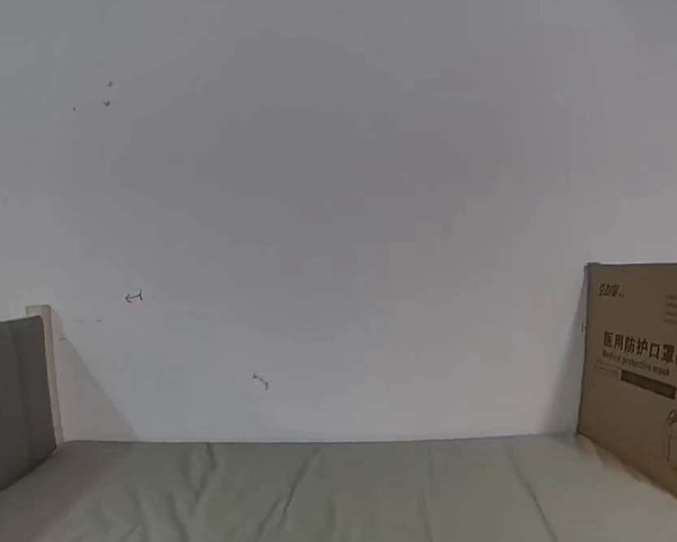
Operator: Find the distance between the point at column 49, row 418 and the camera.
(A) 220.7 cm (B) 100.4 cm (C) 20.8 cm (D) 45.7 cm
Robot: B
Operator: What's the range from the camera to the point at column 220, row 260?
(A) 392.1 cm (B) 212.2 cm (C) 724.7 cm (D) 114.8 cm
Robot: D
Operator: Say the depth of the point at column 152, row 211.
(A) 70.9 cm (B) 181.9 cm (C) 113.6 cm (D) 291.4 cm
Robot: C
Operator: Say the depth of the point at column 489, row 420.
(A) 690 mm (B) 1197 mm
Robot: B
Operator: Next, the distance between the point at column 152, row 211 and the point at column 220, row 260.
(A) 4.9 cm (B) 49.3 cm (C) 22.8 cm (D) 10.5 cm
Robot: C
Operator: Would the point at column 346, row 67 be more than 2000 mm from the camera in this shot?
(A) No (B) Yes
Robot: A
